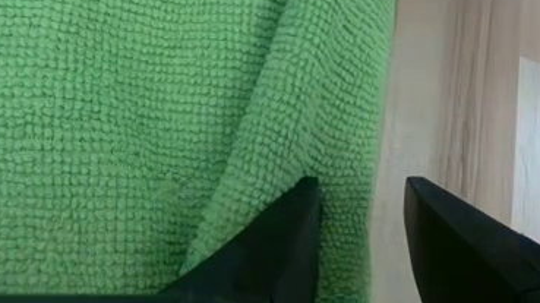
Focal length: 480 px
real distance point column 79, row 191 to point column 185, row 253 - 0.025 metres
3D distance between point column 248, row 174 and point column 198, row 233 - 0.016 metres
est. distance point column 521, row 169 to point column 414, row 289 - 0.048 metres
farther from camera (point column 79, row 191 vs point column 521, row 169) - Point column 521, row 169
lens-to-point column 392, row 84 distance - 0.123 metres
estimated depth of point column 414, row 289 - 0.116 metres
point column 185, row 253 distance from lens - 0.105 metres
